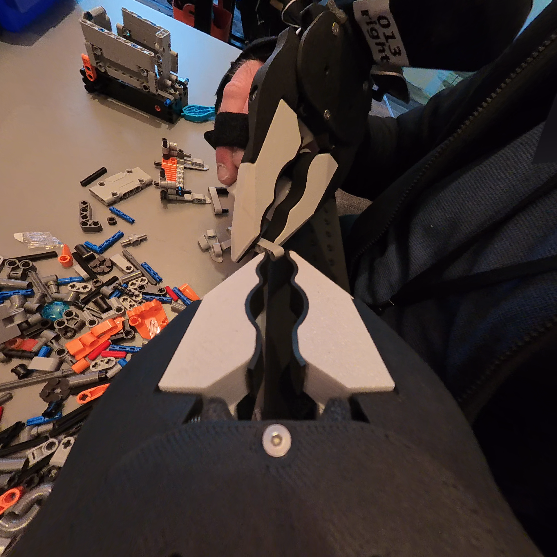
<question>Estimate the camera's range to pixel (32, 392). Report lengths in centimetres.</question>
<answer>15.6 cm</answer>
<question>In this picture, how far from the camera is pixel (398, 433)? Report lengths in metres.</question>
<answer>0.054 m</answer>
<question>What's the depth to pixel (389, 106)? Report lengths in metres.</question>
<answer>2.638 m</answer>
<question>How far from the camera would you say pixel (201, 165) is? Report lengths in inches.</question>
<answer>11.8 in</answer>
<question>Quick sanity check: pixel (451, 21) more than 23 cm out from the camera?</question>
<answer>No</answer>
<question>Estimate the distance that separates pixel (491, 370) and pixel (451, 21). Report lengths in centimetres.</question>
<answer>20.4 cm</answer>
